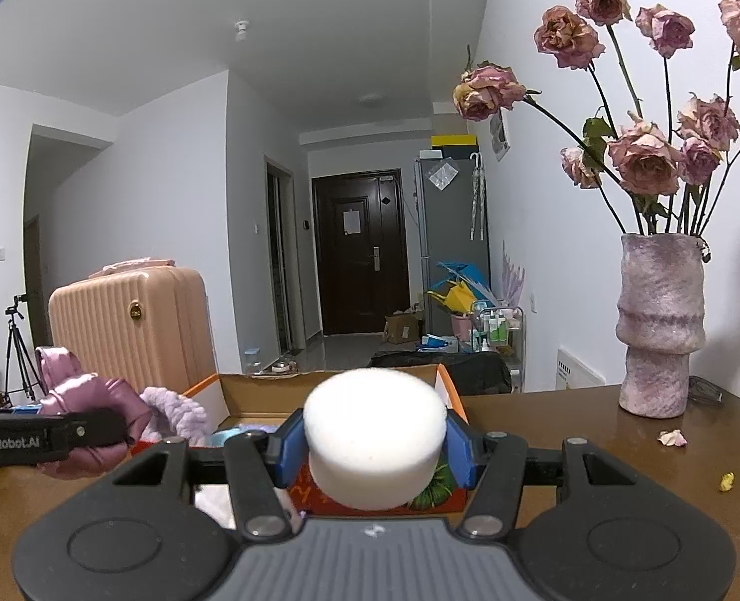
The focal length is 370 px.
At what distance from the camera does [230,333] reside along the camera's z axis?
8.933ft

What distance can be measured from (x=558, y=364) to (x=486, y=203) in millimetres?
1817

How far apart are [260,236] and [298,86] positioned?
1495mm

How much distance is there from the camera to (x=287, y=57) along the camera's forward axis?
98.22 inches

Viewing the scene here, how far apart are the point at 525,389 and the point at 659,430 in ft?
5.259

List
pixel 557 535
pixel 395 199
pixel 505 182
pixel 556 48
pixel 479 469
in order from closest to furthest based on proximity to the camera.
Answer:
pixel 557 535
pixel 479 469
pixel 556 48
pixel 505 182
pixel 395 199

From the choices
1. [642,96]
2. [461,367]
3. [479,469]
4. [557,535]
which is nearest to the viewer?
[557,535]

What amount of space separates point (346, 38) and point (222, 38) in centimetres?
91.6

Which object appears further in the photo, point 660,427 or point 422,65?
point 422,65

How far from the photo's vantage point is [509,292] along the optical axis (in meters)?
2.169

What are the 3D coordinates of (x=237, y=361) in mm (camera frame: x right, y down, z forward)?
(-1040, 467, 2743)

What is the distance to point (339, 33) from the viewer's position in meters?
2.204

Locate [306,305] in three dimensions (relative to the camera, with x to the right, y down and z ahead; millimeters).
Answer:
(-743, 58, 4333)

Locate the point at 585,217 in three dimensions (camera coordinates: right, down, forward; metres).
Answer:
(0.687, -0.281, 1.028)

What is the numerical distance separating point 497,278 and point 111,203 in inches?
133.07

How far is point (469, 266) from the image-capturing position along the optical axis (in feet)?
8.131

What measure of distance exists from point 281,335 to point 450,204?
2081mm

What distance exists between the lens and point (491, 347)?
1874 millimetres

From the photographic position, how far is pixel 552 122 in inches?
45.91

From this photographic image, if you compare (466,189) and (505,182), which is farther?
(466,189)

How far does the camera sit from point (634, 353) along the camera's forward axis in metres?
0.392

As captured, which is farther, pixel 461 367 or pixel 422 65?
pixel 422 65

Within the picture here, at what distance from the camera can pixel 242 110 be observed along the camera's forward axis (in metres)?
2.806
